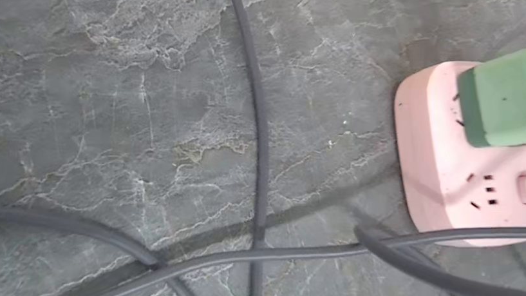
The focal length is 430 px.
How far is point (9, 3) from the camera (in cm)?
18.3
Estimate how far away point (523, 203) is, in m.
0.25
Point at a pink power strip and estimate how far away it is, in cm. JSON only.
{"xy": [472, 186], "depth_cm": 23.5}
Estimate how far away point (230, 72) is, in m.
0.22
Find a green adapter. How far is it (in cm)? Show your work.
Pixel: (510, 87)
Endpoints: (507, 55), (525, 144)
Span in the image = sqrt((525 - 507)**2 + (144 - 55)**2) = 91 px
True span ~ 4.3 cm
Distance = focal length * true span / span in the image = 430 * 4.3 / 91 = 20.3 cm
